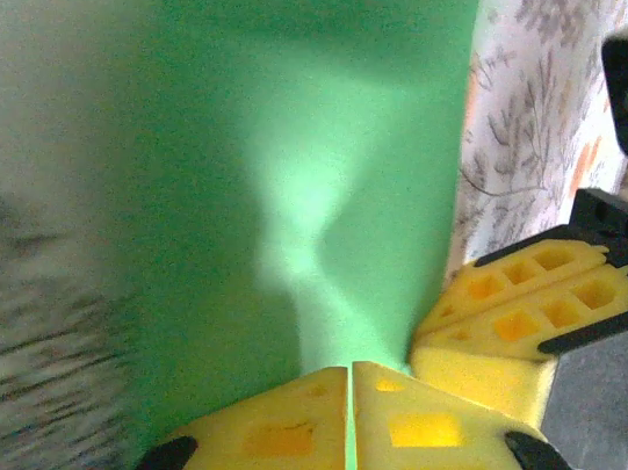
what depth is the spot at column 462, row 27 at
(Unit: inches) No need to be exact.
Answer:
~4 inches
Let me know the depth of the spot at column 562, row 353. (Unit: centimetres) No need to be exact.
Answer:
~11 centimetres
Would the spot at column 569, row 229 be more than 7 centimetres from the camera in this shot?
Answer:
yes
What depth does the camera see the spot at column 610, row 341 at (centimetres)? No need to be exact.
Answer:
~10 centimetres
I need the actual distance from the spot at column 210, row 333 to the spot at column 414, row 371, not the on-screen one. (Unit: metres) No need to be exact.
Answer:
~0.08 metres
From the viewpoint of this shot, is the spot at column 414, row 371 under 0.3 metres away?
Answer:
yes
